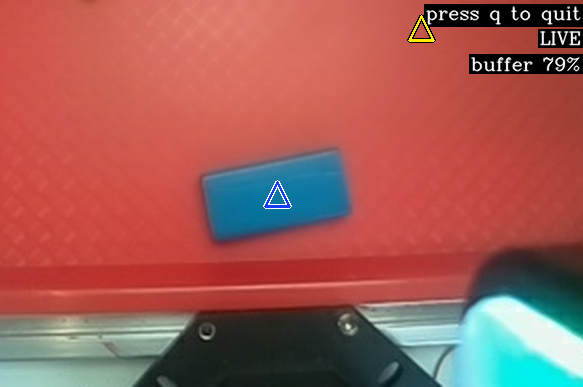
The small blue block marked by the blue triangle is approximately 3.0 centimetres in width.
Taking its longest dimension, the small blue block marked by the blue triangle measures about 6.3 centimetres.
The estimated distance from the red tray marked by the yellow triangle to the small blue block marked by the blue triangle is 10.2 centimetres.
